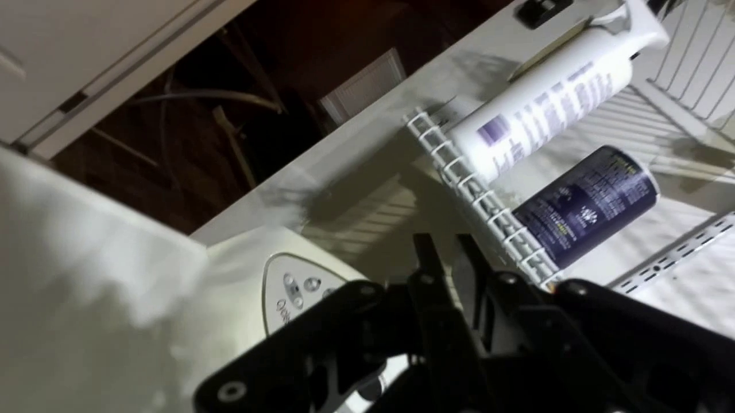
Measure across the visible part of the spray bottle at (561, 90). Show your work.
Physical span ≈ 8.4 cm
Endpoints: (538, 58), (581, 116)
Apparent span = √((581 - 538)² + (116 - 58)²) = 72 px
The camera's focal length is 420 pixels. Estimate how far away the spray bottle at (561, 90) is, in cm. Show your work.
Distance = focal length × physical span / apparent span = 420 × 8.4 / 72 = 49.0 cm
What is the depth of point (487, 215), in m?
0.448
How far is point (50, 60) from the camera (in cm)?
130.5
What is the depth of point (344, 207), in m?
0.868
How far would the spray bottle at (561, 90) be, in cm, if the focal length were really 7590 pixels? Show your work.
Distance = focal length × physical span / apparent span = 7590 × 8.4 / 72 = 885.5 cm
